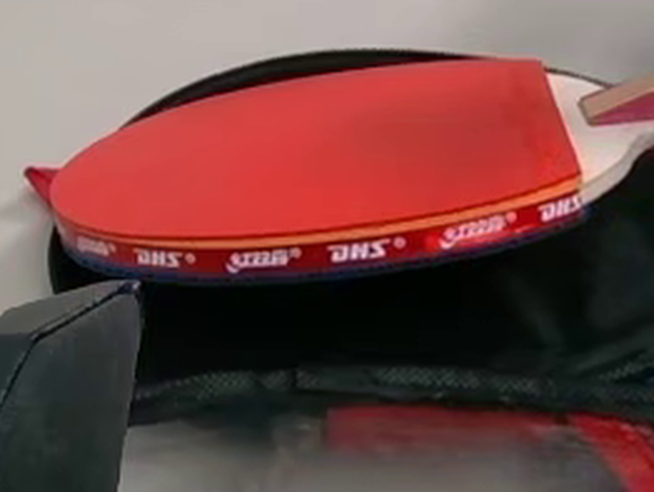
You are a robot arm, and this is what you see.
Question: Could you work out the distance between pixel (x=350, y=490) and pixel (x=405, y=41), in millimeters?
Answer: 188

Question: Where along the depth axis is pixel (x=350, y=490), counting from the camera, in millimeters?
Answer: 222

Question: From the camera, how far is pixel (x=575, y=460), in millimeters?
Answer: 210

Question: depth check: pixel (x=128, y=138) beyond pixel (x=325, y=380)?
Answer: yes

